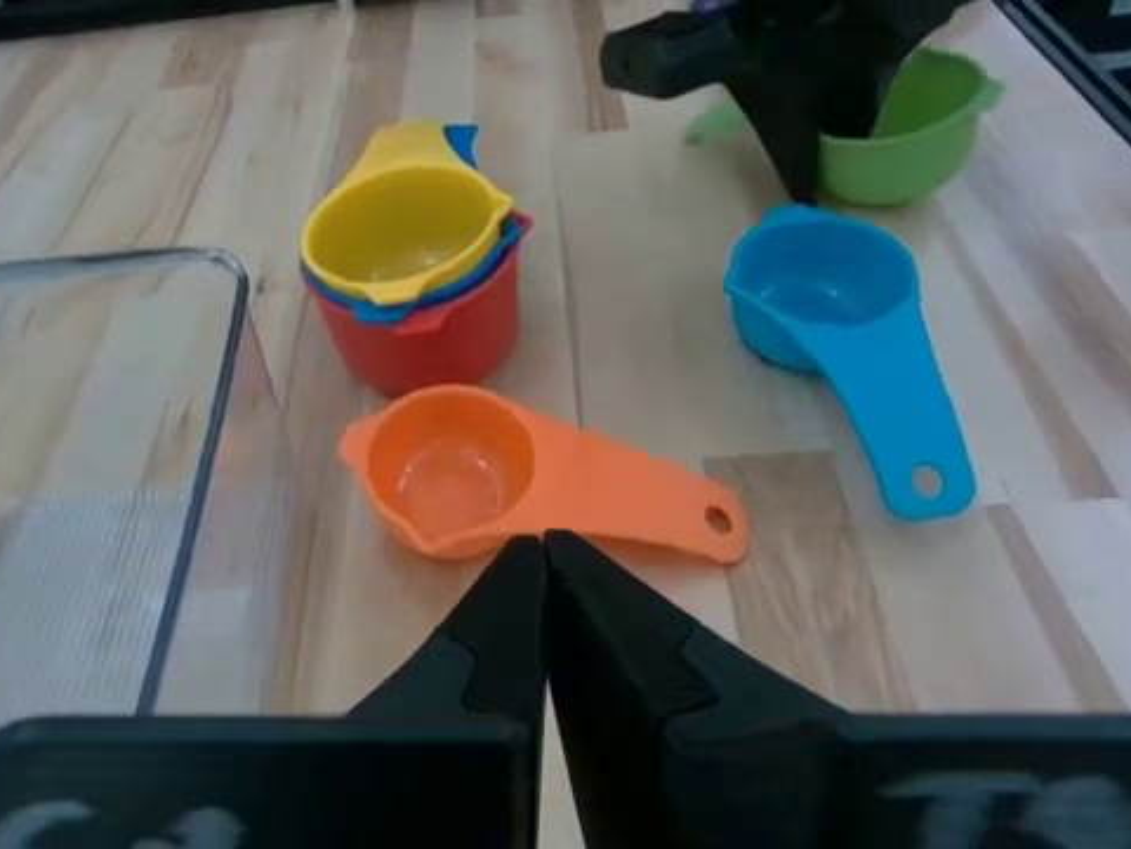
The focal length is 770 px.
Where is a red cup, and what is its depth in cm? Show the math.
Pixel: (446, 345)
Edge pixels: (338, 350), (517, 306)
Size in pixels = sqrt((517 - 338)^2 + (350 - 306)^2) = 184 px
True size ≈ 7.1 cm
Depth = focal length * true size / size in pixels = 770 * 7.1 / 184 = 29.7 cm
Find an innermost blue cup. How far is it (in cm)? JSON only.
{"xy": [373, 314], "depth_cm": 26.4}
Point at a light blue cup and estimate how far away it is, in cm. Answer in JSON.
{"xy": [823, 279], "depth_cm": 30.9}
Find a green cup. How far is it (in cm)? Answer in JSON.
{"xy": [887, 168], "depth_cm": 33.1}
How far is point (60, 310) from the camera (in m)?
0.372
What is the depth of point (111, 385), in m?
0.335
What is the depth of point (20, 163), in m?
0.465
